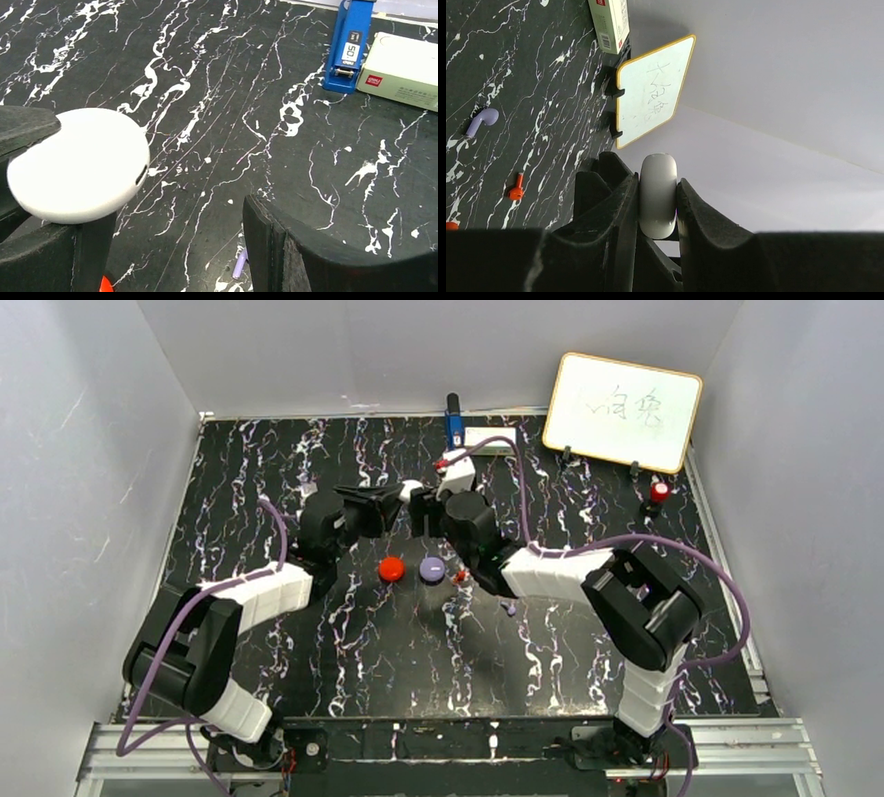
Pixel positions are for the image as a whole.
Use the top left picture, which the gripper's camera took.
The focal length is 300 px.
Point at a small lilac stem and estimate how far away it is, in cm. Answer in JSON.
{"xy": [238, 264], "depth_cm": 24.6}
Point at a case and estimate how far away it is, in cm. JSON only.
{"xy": [79, 165], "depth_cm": 9.9}
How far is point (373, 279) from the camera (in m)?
0.047
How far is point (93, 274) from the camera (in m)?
0.114
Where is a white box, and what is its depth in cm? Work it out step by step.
Location: (407, 72)
Opposite edges: (396, 101), (412, 39)
Size in the image = sqrt((412 - 396)^2 + (101 - 39)^2) = 64 px
Actual size ≈ 6.2 cm
Distance from the camera = focal length * actual size / size in the image = 300 * 6.2 / 64 = 29.1 cm
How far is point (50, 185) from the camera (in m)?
0.095
